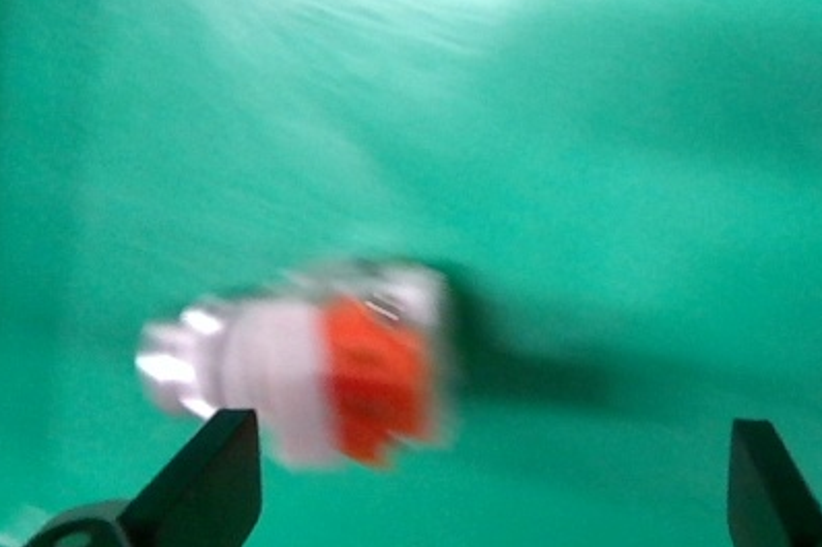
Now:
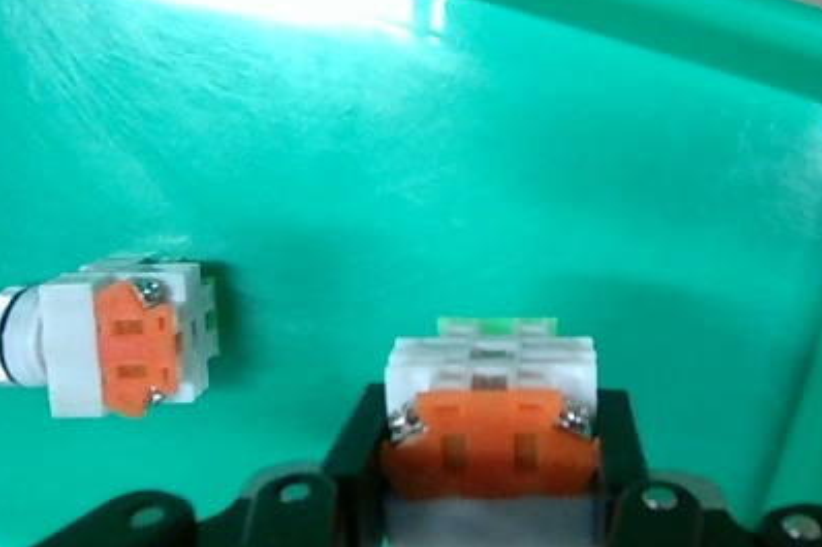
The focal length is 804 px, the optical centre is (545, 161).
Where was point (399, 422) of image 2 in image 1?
moved
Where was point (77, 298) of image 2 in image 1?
[305, 324]
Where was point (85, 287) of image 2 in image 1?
[313, 310]
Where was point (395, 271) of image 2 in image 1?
[678, 268]
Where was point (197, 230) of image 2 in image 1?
[423, 222]
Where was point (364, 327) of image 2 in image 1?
[638, 339]
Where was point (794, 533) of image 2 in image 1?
on the gripper
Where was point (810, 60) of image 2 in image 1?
out of view
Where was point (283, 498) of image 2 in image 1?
on the gripper
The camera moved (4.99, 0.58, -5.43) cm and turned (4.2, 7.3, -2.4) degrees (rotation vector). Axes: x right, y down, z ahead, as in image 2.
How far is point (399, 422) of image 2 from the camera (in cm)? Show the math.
Same point in image 1: it moved, so can't triangulate
Depth by eye ≈ 13.2 cm
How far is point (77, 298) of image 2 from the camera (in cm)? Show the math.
Same point in image 1: (305, 324)
Lens distortion: small
Corrected for the turn = (305, 324) rotated by (-4.2, -7.3, 2.4) degrees = (174, 383)
Shift in x = 174 - 77 = 97 px
Pixels from centre = 174 - 545 = -371 px
Depth = (focal length · move right - pixels from centre · move ahead) / shift = (804 · 4.99 - (-371) · (-5.43)) / 97 = (4011.96 - 2014.53) / 97 = 1997.43 / 97 = 20.6 cm
